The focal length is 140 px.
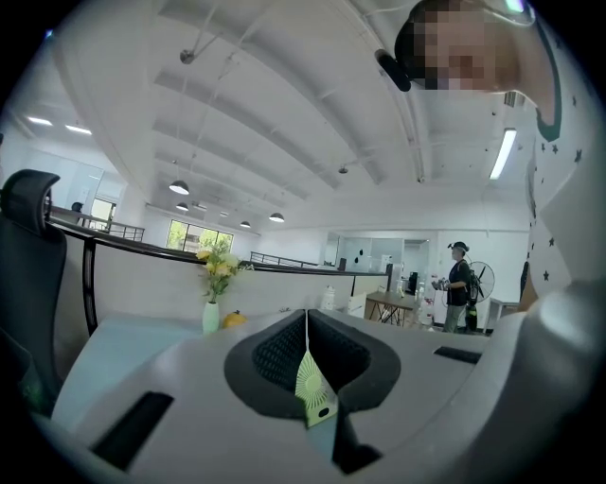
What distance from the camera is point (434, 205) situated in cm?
278.7

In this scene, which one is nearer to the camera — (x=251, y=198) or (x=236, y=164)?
(x=236, y=164)

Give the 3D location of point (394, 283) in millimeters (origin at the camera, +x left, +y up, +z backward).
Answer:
(-2965, -1446, -4161)

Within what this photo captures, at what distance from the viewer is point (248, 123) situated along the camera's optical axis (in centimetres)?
237.1

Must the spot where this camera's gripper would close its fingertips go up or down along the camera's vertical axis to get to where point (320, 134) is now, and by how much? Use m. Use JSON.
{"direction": "up", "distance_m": 2.290}

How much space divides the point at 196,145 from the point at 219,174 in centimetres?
144.4

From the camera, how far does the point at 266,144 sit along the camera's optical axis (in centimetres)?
307.3

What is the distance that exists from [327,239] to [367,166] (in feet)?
8.75

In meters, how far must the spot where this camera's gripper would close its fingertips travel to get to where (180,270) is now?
0.55

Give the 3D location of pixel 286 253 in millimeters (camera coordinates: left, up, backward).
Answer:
(700, -550, -5434)

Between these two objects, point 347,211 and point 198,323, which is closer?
point 198,323

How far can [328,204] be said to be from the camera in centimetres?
490.7

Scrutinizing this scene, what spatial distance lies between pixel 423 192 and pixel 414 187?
0.978ft

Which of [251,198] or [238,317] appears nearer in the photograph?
[238,317]

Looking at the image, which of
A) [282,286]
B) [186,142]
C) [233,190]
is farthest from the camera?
[233,190]

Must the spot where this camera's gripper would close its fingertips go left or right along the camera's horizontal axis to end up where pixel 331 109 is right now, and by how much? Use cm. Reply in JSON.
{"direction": "right", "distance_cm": 46.3}

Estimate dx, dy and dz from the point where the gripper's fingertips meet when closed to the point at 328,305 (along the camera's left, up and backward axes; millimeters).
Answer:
(-140, -367, -738)

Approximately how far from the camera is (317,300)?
3.206 ft

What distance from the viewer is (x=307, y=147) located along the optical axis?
313.7 cm

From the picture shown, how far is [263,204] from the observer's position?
5.88 m

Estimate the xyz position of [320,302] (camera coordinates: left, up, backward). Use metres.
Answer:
(-0.117, -0.463, -0.999)

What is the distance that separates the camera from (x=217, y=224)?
4998 mm

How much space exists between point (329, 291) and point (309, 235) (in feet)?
14.36

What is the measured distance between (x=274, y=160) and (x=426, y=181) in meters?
4.13

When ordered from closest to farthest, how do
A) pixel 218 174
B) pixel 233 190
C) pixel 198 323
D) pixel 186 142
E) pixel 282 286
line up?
pixel 198 323 < pixel 282 286 < pixel 186 142 < pixel 218 174 < pixel 233 190

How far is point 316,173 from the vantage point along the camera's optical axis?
151.55 inches

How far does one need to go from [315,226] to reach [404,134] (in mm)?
3710
